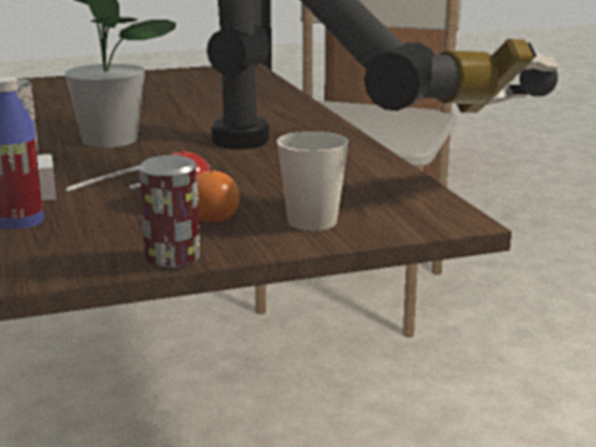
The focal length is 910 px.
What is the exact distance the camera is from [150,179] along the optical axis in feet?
3.376

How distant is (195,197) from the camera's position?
1.058m

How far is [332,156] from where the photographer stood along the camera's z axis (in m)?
1.141

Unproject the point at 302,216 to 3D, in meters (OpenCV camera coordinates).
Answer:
(0.006, -0.009, 1.177)

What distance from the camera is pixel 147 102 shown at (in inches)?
72.10

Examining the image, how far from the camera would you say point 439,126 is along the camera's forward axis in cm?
224.1

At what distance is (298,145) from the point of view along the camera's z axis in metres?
1.213

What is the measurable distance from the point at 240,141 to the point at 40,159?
348 millimetres

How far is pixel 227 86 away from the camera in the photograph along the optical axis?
151.0 centimetres

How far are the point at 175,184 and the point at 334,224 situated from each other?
260 millimetres

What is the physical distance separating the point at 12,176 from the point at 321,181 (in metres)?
0.397

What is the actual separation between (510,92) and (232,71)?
45.0 cm

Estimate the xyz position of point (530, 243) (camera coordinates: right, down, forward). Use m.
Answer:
(0.697, 0.060, 2.744)

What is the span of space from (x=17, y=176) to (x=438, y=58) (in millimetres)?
566

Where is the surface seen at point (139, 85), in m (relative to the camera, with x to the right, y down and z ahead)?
(-0.267, -0.233, 1.528)

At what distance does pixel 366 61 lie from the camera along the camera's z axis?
118.8cm

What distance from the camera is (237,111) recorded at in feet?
4.983
